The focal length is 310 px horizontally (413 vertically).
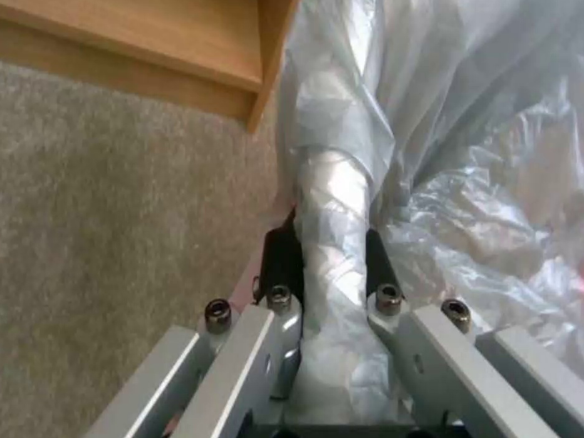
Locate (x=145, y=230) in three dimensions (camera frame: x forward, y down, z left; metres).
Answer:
(0.323, 0.009, 0.155)

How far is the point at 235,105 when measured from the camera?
39.4cm

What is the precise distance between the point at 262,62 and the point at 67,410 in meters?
0.323

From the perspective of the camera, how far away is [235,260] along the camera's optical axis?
0.358 m

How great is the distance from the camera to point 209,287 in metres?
0.336

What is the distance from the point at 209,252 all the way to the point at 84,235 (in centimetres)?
12.3

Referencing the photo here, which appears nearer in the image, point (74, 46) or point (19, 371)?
point (19, 371)

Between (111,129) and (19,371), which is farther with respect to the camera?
(111,129)

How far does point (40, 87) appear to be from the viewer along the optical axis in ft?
1.025

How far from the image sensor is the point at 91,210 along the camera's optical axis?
1.001ft

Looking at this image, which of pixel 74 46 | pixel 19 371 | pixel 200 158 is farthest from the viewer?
pixel 200 158

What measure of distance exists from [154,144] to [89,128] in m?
0.065

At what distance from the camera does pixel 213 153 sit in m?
0.382

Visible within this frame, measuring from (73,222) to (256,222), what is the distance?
0.628ft

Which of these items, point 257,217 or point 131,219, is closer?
point 131,219

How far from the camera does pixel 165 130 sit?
362 mm

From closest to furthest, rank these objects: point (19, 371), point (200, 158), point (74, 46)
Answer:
point (19, 371) < point (74, 46) < point (200, 158)

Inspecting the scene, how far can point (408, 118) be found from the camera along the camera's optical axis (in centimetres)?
16.1

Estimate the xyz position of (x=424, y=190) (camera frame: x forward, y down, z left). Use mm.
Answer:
(193, -14, -84)

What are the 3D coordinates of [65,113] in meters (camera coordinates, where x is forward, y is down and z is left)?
(0.317, -0.083, 0.239)

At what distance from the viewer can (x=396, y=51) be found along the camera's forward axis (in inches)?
5.51

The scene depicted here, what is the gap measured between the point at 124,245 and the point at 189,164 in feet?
0.332

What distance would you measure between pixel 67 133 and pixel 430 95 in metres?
0.343
